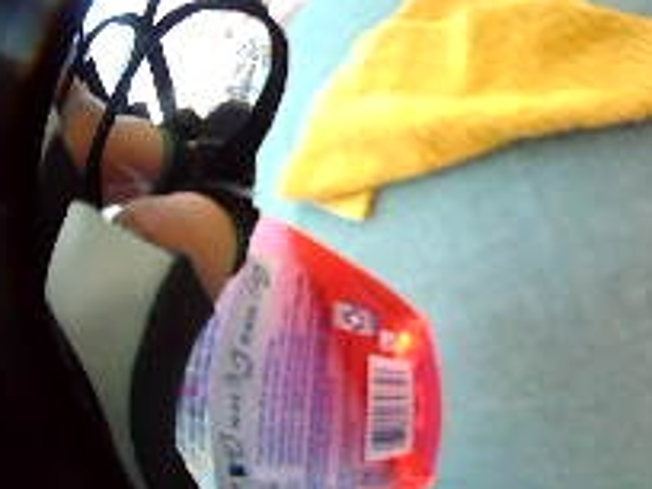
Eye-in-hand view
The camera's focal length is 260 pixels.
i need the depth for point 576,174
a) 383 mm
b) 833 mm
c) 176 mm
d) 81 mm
d
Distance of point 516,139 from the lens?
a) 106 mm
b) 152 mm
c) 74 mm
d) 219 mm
a
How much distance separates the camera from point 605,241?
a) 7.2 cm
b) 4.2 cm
a
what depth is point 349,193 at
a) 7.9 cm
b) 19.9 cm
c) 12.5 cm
b
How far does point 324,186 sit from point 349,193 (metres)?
0.023 m
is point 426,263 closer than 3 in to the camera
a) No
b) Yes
a
